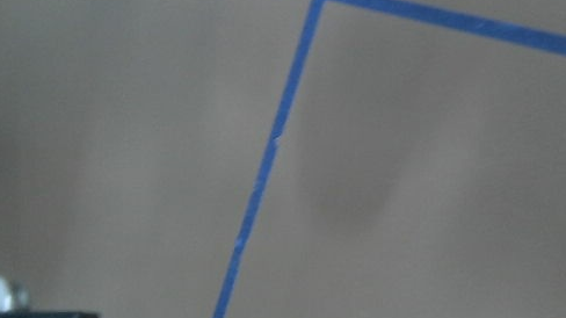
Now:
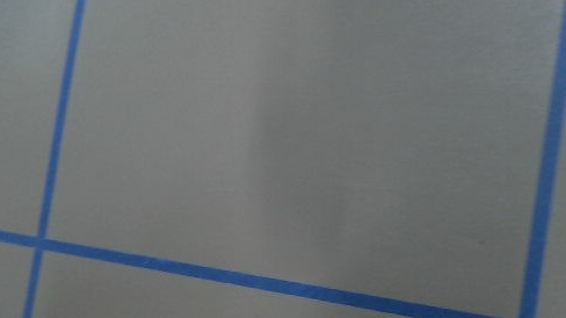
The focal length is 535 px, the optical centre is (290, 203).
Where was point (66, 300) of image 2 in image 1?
[350, 67]
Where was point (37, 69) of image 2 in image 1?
out of view
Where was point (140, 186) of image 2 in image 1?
out of view
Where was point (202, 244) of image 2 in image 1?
out of view
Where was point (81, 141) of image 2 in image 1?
out of view
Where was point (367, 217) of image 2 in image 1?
out of view
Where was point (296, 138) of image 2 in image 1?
out of view
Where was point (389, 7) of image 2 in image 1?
out of view
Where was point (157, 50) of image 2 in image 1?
out of view
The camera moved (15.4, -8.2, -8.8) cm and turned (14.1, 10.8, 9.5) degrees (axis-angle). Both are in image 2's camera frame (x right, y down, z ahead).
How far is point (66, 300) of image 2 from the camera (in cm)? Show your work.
Match in image 1: (350, 67)
Lens distortion: small
Without the rotation = (350, 67) rotated by (-14.1, -10.8, -9.5) degrees = (237, 202)
Parallax in x = 237 - 66 = 171 px
Pixels from centre = 237 - 290 = -53 px
Depth = (focal length * move right - pixels from centre * move ahead) / parallax = (535 * 15.4 - (-53) * (-8.8)) / 171 = (8239 - 466.4) / 171 = 7772.6 / 171 = 45.5 cm
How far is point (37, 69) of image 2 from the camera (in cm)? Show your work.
Match in image 1: out of view, so can't triangulate
Depth by eye ~ 48.8 cm
